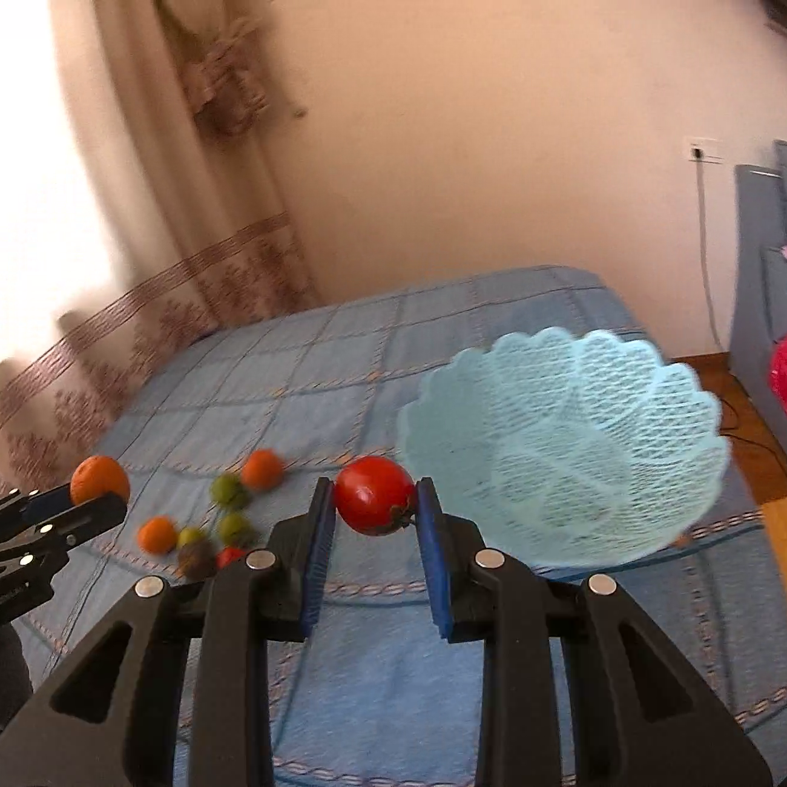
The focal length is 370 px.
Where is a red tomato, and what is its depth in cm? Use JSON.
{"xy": [374, 490], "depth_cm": 11.3}
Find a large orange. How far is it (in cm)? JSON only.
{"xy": [98, 476], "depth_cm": 15.5}
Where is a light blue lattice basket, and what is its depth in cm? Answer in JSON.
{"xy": [579, 452], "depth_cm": 23.9}
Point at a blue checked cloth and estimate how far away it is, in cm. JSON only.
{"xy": [377, 703], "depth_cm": 15.3}
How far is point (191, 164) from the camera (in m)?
0.75
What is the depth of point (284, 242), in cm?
121.4
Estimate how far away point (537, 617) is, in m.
0.06
